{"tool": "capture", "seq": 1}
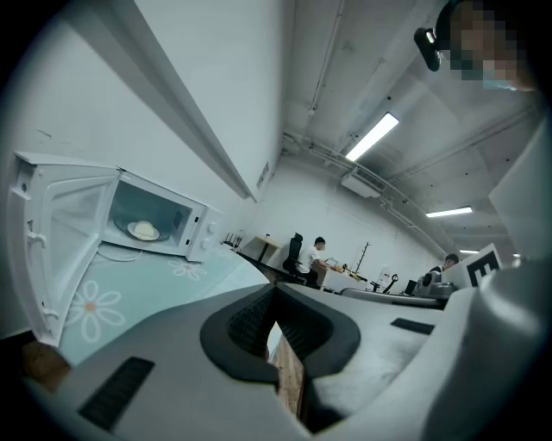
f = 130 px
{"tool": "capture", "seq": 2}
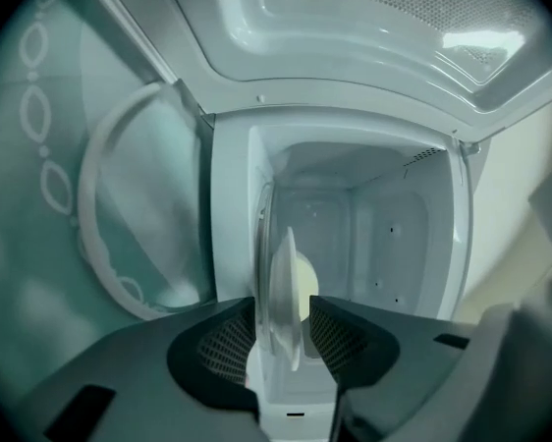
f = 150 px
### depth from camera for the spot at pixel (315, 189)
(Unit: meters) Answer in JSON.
{"value_m": 0.34}

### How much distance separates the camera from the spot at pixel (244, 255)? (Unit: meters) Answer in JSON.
{"value_m": 0.10}

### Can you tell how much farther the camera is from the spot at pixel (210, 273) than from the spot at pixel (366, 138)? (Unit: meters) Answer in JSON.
{"value_m": 0.03}

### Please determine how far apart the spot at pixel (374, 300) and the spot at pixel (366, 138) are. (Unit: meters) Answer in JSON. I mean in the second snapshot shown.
{"value_m": 0.27}

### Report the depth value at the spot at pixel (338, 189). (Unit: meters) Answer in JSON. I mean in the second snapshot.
{"value_m": 0.33}

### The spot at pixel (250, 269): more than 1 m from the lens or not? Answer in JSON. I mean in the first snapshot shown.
{"value": false}

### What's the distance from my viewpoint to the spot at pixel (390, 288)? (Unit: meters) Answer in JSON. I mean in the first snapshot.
{"value_m": 2.38}

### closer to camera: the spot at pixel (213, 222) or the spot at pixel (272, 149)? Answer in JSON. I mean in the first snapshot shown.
{"value": "spot at pixel (213, 222)"}

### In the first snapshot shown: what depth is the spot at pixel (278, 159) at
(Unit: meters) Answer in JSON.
{"value_m": 3.47}

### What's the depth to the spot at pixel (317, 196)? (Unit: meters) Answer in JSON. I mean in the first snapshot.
{"value_m": 3.43}

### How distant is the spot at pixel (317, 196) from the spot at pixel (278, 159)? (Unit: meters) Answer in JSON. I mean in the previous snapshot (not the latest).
{"value_m": 1.50}

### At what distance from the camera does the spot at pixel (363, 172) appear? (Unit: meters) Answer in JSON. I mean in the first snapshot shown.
{"value_m": 2.68}

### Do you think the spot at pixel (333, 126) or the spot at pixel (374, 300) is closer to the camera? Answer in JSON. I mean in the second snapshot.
{"value": "spot at pixel (333, 126)"}

